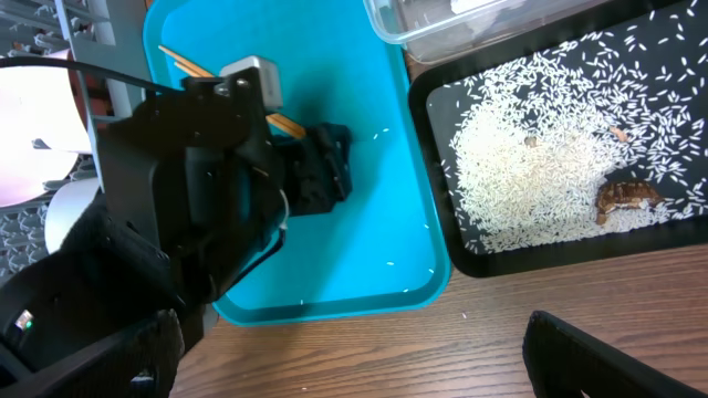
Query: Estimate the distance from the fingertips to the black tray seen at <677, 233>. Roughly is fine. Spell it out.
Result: Thirty-one centimetres.
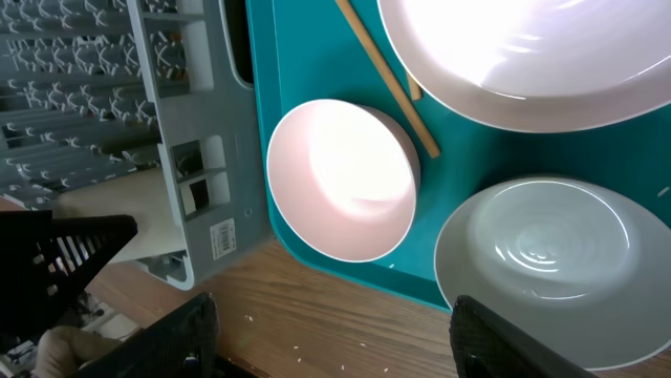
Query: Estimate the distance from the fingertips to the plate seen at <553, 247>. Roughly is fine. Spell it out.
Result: Nineteen centimetres.
